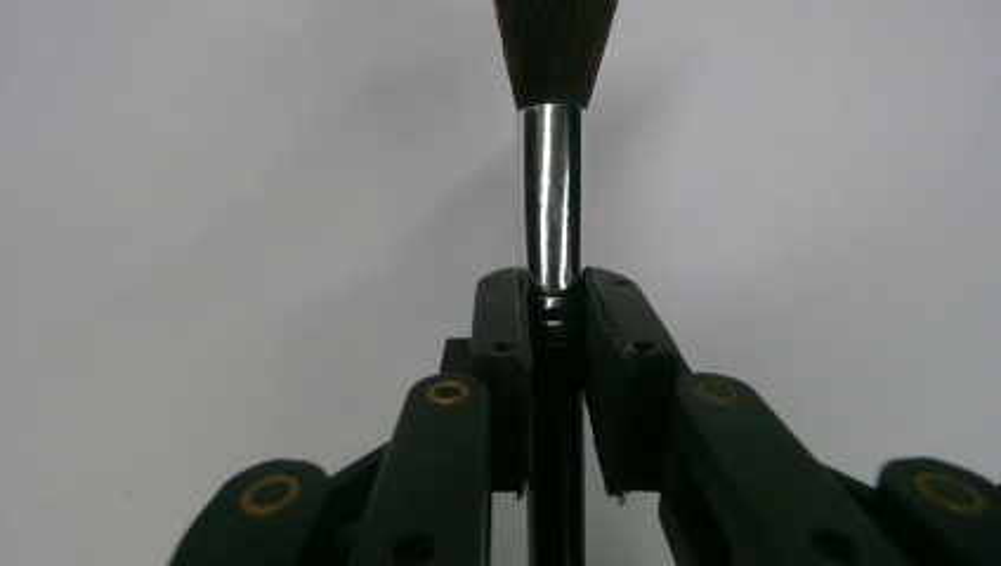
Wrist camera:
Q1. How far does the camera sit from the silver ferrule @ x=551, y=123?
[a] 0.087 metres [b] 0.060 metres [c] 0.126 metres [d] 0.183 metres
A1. a

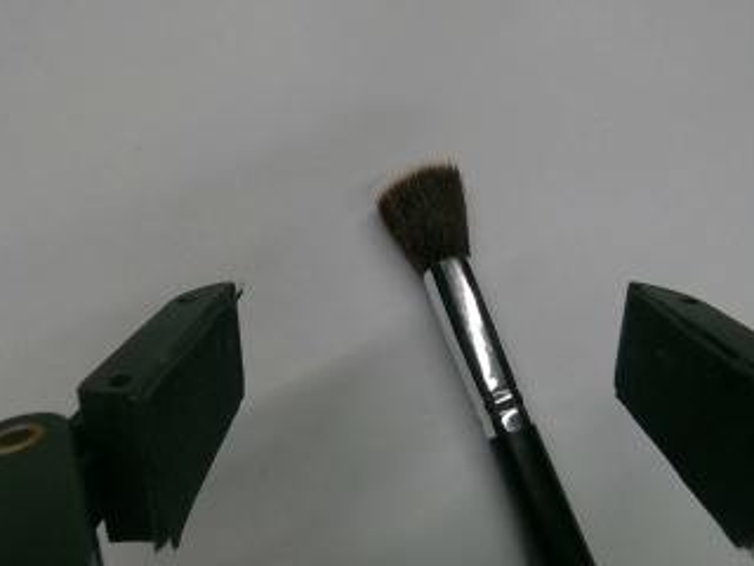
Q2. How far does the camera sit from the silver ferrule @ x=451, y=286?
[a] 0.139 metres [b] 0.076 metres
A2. a

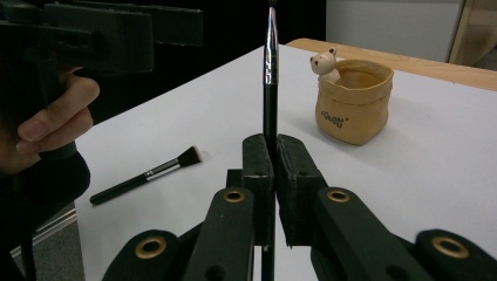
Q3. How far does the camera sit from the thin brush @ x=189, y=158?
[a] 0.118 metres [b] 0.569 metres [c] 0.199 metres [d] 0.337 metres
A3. d

